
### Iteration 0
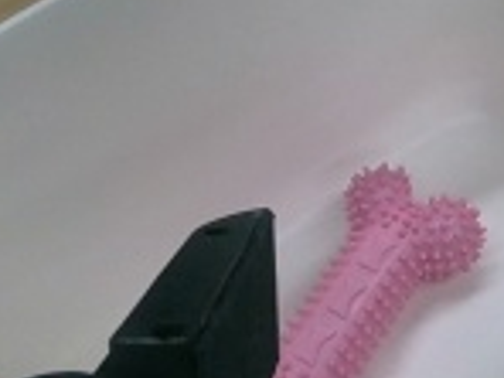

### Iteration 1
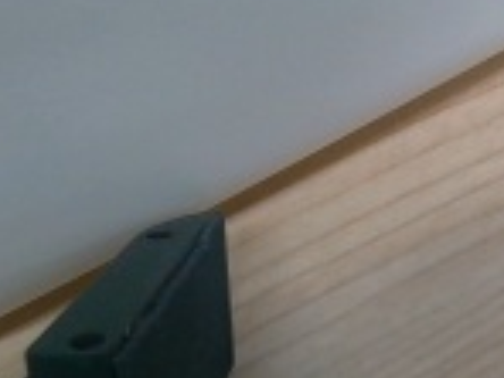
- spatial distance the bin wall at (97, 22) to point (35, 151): 0.02 m
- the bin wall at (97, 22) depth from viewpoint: 0.08 m
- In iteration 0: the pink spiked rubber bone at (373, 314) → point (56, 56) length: 0.13 m
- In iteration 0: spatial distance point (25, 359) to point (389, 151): 0.16 m
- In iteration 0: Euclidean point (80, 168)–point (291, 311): 0.10 m
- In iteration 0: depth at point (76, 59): 0.21 m
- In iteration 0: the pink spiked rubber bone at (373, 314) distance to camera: 0.26 m
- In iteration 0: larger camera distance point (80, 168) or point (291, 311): point (291, 311)
